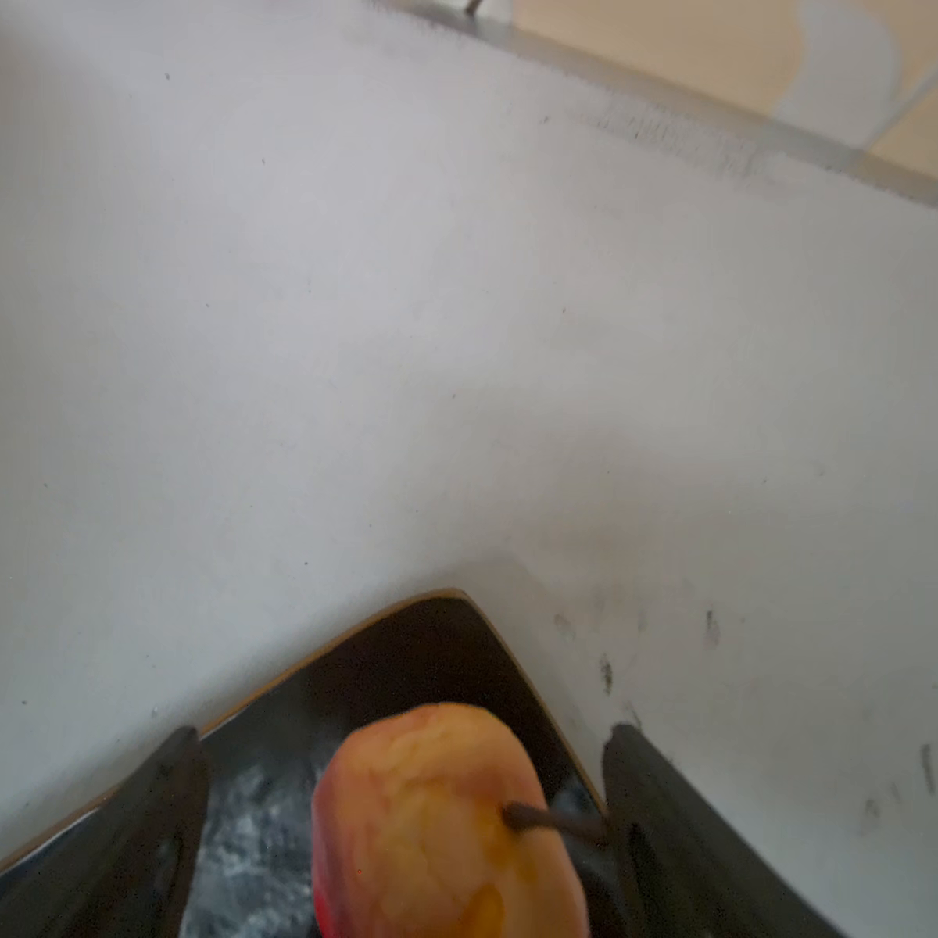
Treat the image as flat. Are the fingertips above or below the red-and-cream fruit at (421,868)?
The fingertips appear above the red-and-cream fruit at (421,868) in the image.
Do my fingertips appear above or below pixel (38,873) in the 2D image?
In the 2D image, the fingertips are above pixel (38,873).
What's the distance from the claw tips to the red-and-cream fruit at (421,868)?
Looks like 2.8cm.
